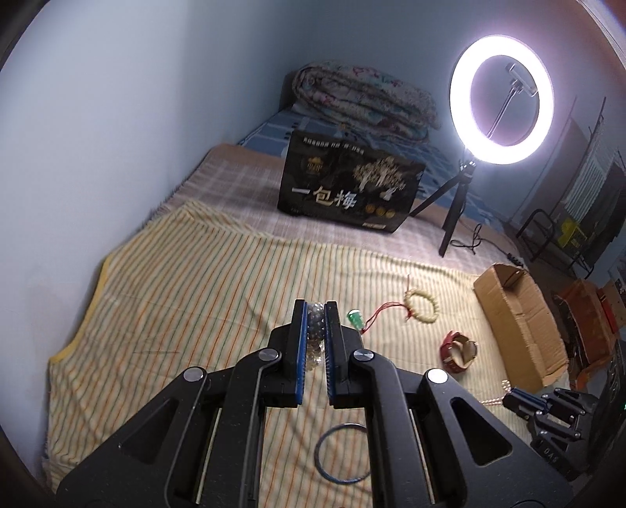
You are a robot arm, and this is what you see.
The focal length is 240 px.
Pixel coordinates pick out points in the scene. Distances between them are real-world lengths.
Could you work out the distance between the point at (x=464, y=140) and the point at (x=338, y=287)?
about 337 millimetres
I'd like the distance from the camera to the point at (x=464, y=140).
about 336 millimetres
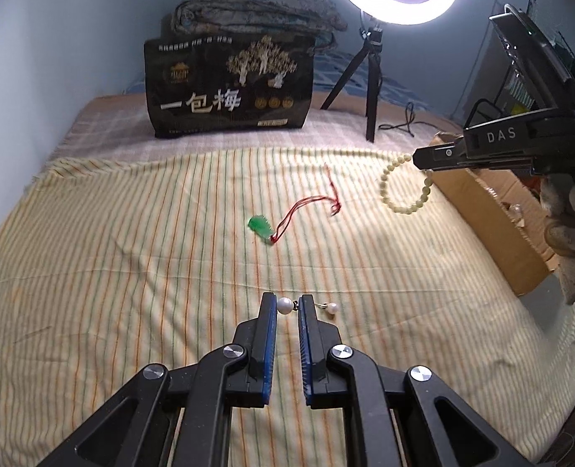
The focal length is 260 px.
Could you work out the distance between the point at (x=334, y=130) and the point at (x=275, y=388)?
about 377 millimetres
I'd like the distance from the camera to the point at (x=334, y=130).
about 396 millimetres
